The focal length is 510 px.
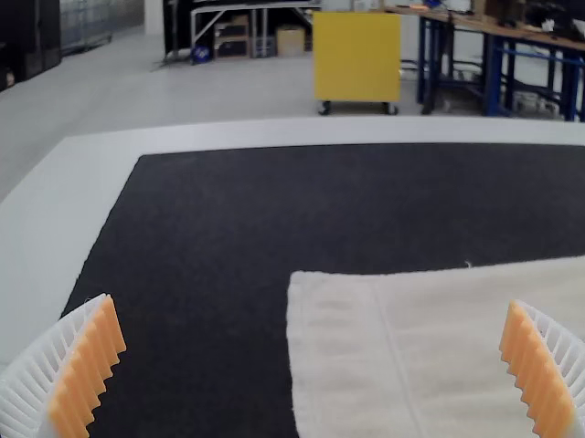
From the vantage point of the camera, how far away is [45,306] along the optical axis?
45.1 centimetres

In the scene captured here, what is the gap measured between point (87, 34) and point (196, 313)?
794.1cm

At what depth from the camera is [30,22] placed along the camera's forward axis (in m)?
5.411

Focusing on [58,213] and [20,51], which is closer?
[58,213]

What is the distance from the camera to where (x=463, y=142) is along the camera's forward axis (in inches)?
36.18

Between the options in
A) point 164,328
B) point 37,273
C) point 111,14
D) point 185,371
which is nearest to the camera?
point 185,371

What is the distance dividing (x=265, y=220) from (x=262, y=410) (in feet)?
1.026

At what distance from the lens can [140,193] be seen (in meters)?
0.708

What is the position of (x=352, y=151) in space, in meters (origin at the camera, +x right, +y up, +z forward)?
(0.064, 0.133, 0.865)

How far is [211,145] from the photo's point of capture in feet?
2.956

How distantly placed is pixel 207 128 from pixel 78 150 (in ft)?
0.927

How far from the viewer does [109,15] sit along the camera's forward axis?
698.8cm

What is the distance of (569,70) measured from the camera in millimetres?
3542

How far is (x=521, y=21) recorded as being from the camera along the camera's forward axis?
290.8 cm

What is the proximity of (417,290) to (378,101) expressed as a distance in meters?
3.718

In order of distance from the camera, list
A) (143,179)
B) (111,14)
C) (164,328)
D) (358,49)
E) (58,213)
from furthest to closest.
(111,14), (358,49), (143,179), (58,213), (164,328)

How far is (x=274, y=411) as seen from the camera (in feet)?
1.138

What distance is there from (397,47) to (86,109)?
3.034 metres

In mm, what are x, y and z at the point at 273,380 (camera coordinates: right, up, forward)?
(-32, -119, 376)

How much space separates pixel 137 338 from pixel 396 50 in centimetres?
378.5

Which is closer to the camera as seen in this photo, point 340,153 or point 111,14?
point 340,153

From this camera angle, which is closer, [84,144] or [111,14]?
[84,144]

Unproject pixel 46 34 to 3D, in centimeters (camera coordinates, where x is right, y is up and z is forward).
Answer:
(-395.8, 285.6, 584.3)
